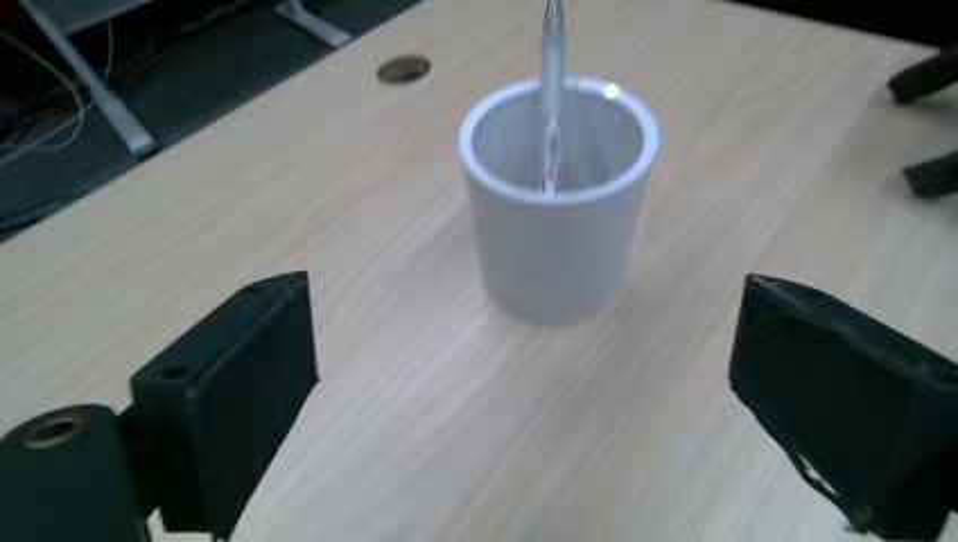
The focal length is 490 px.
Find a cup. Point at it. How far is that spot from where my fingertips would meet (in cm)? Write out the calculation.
Where the fingertips would meet: at (520, 303), depth ≈ 11.4 cm
Cup: at (559, 226), depth ≈ 20.4 cm
Ahead = object depth - fingertip depth = 20.4 - 11.4 = 9.0 cm
Right of the fingertips ≈ 2.4 cm
Down from the fingertips ≈ -2.6 cm
Total distance = √(ahead² + right² + down²) = √(9.0² + 2.4² + (-2.6)²) = 9.7 cm
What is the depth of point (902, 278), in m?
0.262
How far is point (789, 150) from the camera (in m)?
0.331
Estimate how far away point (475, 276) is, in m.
0.292
